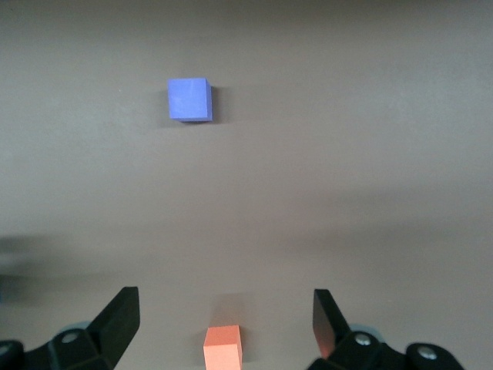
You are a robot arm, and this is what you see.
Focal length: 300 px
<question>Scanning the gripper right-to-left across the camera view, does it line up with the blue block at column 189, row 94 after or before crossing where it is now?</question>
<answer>after</answer>
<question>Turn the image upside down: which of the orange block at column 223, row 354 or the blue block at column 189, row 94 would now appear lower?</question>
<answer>the blue block</answer>
